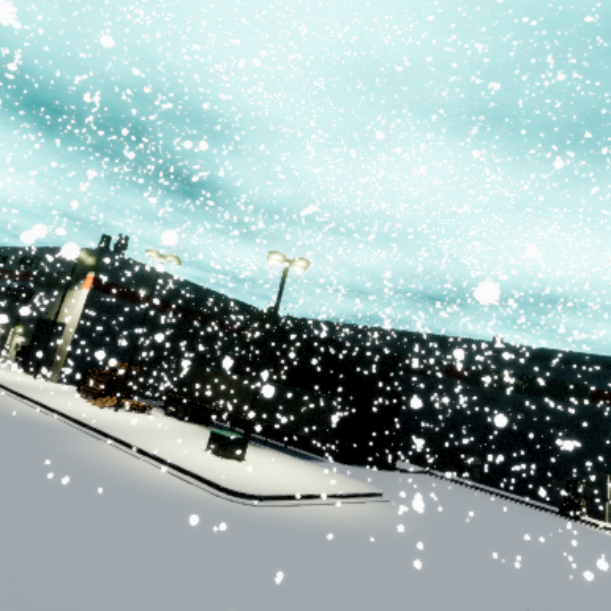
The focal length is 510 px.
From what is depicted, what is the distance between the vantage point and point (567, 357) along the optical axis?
38.9 meters

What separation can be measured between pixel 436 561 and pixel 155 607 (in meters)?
10.4

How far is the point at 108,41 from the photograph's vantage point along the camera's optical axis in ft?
19.2

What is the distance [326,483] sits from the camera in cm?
2423

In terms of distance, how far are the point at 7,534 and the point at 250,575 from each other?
5.12 meters

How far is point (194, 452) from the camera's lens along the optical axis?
24075 mm

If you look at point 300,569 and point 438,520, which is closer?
point 300,569

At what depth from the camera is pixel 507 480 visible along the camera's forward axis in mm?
40015

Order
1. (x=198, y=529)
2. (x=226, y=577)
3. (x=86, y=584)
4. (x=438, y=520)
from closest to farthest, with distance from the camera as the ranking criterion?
(x=86, y=584)
(x=226, y=577)
(x=198, y=529)
(x=438, y=520)

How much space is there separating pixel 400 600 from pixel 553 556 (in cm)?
1256

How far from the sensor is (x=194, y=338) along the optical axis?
49151 millimetres

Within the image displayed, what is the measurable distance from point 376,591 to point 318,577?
142 cm

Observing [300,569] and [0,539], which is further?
[300,569]

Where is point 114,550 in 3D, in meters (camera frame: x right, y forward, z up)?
(-4.07, 11.46, -5.12)

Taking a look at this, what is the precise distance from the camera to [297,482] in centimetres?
2289

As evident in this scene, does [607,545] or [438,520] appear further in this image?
[607,545]

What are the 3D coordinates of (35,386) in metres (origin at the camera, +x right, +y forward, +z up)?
(-17.95, 34.32, -5.18)

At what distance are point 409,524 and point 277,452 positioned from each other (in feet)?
36.0

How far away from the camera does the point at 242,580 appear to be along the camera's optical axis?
1159 centimetres

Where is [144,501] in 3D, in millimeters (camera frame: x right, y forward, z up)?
(-4705, 15539, -5607)

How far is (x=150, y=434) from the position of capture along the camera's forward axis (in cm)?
2590

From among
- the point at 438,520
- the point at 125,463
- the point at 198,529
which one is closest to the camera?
the point at 198,529

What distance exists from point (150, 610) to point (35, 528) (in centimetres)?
392
